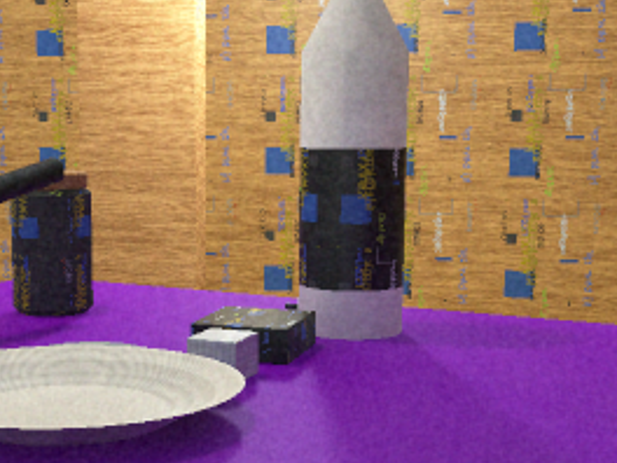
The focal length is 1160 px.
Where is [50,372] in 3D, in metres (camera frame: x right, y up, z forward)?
(-0.174, -0.096, 0.772)

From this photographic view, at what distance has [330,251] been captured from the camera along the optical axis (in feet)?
3.130

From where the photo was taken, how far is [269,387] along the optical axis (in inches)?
30.94

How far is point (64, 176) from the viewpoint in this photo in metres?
1.033

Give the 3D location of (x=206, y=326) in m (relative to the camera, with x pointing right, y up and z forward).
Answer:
(-0.076, -0.071, 0.867)

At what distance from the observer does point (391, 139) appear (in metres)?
0.952

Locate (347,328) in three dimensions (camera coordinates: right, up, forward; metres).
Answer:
(0.031, -0.080, 0.957)

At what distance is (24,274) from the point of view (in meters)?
1.038

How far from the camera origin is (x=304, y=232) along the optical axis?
38.28 inches

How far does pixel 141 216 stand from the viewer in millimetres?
2268

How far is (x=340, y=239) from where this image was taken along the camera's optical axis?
95.0cm

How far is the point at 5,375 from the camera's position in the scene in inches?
29.88
